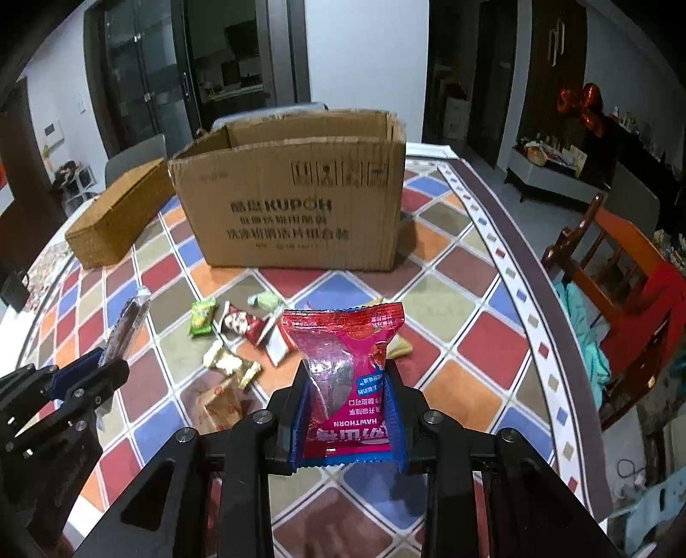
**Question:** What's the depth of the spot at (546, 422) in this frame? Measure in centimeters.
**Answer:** ~17 centimeters

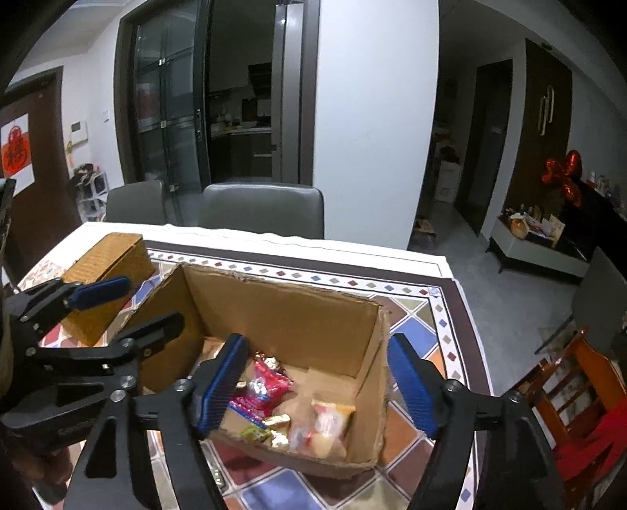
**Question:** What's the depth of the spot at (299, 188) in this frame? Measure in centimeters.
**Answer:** ~61 centimeters

